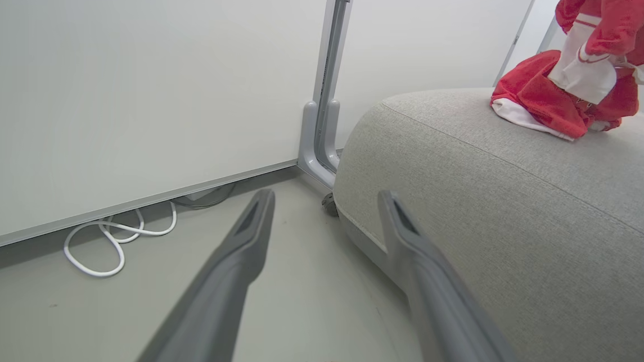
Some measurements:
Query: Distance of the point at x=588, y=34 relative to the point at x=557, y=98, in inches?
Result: My estimate is 3.0 in.
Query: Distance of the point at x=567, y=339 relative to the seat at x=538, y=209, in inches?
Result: My estimate is 5.5 in.
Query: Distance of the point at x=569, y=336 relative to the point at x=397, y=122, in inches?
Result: My estimate is 13.0 in.
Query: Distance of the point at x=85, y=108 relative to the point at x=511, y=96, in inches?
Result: My estimate is 24.8 in.
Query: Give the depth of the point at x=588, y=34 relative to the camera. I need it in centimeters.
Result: I'd say 27.9 cm.
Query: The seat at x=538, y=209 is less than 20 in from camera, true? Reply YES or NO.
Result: YES.
